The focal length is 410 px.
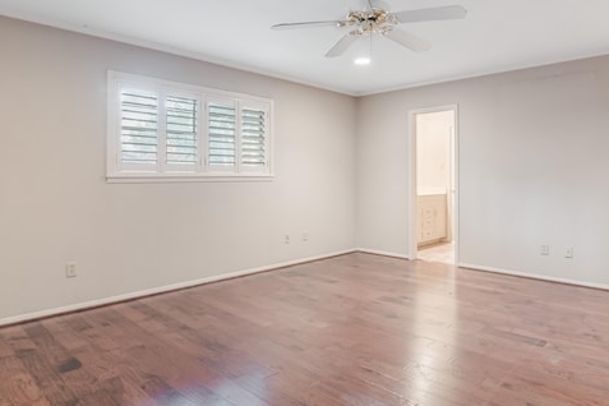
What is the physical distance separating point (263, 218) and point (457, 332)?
2874 millimetres

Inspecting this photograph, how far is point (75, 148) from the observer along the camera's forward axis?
12.4 ft

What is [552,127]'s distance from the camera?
448 centimetres

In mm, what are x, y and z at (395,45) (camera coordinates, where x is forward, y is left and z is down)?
(3926, -905, -1573)

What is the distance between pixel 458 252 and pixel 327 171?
2.18 metres

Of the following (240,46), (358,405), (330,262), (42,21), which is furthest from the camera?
(330,262)

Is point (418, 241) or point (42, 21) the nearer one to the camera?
point (42, 21)

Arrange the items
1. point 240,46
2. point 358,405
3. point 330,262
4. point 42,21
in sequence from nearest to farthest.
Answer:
1. point 358,405
2. point 42,21
3. point 240,46
4. point 330,262

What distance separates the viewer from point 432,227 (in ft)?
23.5

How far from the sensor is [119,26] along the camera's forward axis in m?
3.65

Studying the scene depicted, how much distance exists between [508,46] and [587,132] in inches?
52.3

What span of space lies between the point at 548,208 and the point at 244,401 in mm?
4008

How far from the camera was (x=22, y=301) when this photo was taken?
359cm

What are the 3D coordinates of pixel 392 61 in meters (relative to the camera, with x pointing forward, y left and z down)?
(4.53, -1.01, -1.62)

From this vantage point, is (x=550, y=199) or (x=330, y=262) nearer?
(x=550, y=199)

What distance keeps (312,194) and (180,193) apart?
2023 millimetres

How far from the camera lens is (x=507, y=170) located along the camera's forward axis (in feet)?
16.0

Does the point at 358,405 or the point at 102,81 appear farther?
the point at 102,81

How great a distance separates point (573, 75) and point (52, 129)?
17.2 feet

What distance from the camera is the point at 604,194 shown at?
4.14 metres

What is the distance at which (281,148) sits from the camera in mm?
5460

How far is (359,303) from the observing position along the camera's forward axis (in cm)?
395

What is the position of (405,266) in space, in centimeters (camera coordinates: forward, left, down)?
(552, -138, 85)
